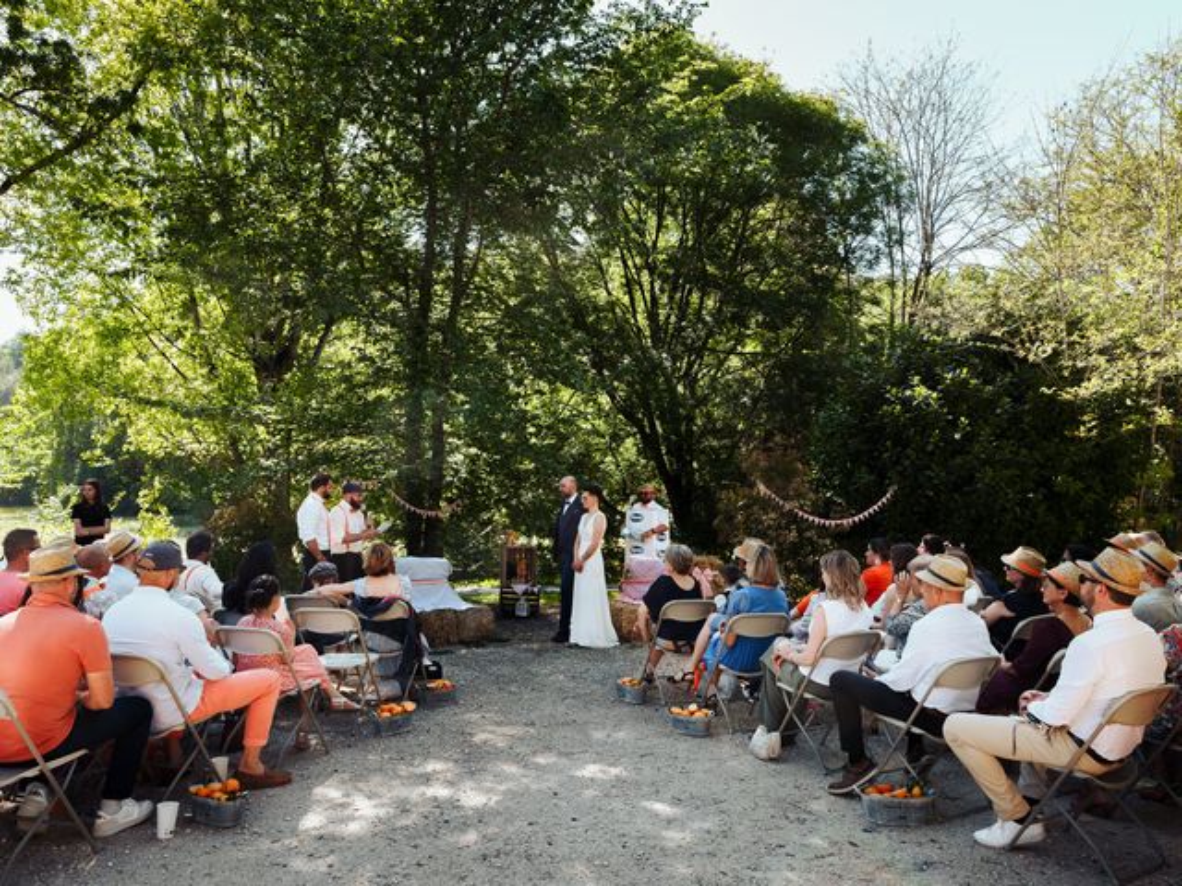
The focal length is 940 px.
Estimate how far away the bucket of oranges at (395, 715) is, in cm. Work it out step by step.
Edges: (374, 715), (414, 715)
True size ≈ 29.9 cm
Apparent size = 414 − 374 = 40 px
Distance = focal length × true size ÷ apparent size = 940 × 29.9 ÷ 40 = 702.6 cm
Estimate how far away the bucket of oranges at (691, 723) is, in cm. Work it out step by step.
Edges: (668, 717), (714, 717)
True size ≈ 34.0 cm
Apparent size = 714 − 668 = 46 px
Distance = focal length × true size ÷ apparent size = 940 × 34.0 ÷ 46 = 694.8 cm
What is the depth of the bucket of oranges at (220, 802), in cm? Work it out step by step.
Edges: (188, 802), (245, 802)
True size ≈ 30.9 cm
Apparent size = 245 − 188 = 57 px
Distance = focal length × true size ÷ apparent size = 940 × 30.9 ÷ 57 = 509.6 cm
